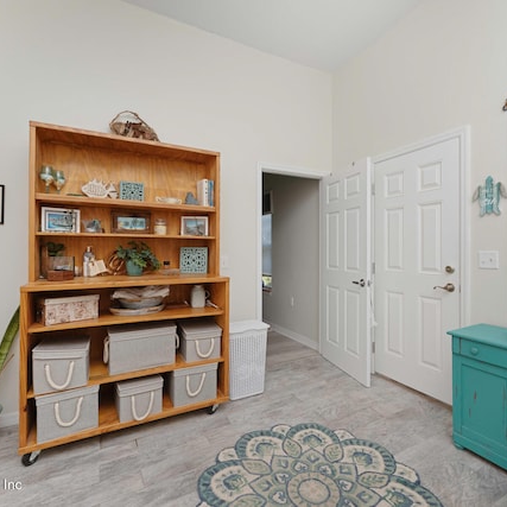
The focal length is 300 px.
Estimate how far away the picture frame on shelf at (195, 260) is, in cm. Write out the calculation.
Edges: (179, 260), (208, 260)
Physical size ~ 24.8 cm
Size in the image = 208 - 179 = 29 px
Distance from the camera = focal length * physical size / size in the image = 300 * 24.8 / 29 = 256.6 cm
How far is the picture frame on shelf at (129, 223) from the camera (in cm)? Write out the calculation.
Edges: (112, 222), (150, 222)
Physical size ~ 29.4 cm
Size in the image = 150 - 112 = 38 px
Distance from the camera = focal length * physical size / size in the image = 300 * 29.4 / 38 = 232.1 cm
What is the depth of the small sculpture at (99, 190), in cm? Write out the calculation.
Edges: (80, 189), (116, 191)
Physical size ~ 25.8 cm
Size in the image = sqrt((116 - 80)**2 + (191 - 189)**2) = 36 px
Distance from the camera = focal length * physical size / size in the image = 300 * 25.8 / 36 = 215.0 cm
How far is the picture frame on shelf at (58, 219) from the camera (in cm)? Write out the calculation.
Edges: (40, 219), (80, 220)
Physical size ~ 27.6 cm
Size in the image = sqrt((80 - 40)**2 + (220 - 219)**2) = 40 px
Distance from the camera = focal length * physical size / size in the image = 300 * 27.6 / 40 = 207.0 cm
